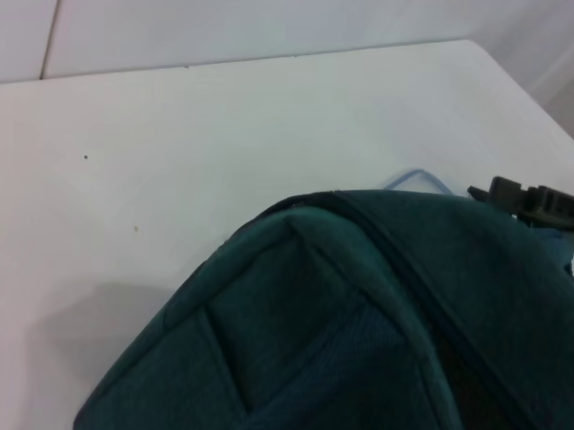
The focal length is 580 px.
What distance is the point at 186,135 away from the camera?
42.4 centimetres

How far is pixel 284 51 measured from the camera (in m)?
0.545

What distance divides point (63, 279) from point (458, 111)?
0.494 metres

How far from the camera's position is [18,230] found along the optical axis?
1.039ft

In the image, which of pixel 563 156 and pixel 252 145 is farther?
pixel 563 156

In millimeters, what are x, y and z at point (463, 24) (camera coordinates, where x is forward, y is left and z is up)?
(755, -227, 246)

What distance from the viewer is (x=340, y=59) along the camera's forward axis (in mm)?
604

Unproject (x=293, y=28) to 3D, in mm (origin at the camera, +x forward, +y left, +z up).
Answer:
(521, -5, 167)

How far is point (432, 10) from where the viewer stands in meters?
0.665

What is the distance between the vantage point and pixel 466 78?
28.59 inches

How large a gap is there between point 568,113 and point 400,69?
95.1cm

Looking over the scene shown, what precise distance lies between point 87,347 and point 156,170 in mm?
137

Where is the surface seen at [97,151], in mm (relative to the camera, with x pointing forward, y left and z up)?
(376, 123, 41)

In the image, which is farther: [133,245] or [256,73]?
[256,73]

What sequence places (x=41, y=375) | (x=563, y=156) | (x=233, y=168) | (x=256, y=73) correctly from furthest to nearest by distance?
(x=563, y=156)
(x=256, y=73)
(x=233, y=168)
(x=41, y=375)

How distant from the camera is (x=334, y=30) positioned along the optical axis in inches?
22.39

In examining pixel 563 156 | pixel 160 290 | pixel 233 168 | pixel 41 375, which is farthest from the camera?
pixel 563 156

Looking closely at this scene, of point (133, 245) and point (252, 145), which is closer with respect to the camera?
point (133, 245)

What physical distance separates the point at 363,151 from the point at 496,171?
0.178 metres

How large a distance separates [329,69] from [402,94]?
9.4 centimetres

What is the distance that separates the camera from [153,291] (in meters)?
0.333

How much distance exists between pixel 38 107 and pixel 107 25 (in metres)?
0.070

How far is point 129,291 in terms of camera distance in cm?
32.6
